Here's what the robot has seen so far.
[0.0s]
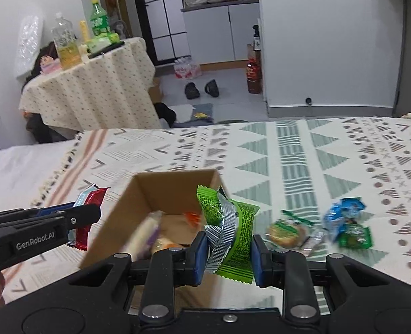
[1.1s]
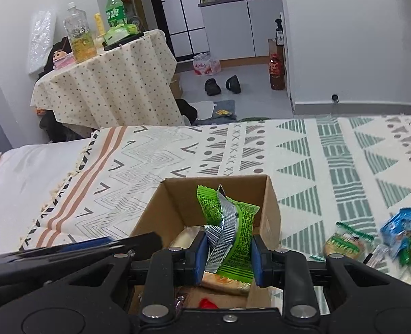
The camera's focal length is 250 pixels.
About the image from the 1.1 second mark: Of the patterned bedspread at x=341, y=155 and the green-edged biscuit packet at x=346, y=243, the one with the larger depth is the patterned bedspread.
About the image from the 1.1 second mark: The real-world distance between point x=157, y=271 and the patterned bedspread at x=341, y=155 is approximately 0.479 metres.
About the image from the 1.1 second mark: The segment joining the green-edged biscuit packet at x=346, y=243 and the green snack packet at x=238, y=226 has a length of 0.238 metres.
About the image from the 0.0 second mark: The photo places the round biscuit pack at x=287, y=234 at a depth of 0.358 metres.
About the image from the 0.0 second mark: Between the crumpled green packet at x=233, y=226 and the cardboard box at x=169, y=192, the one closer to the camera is the crumpled green packet.
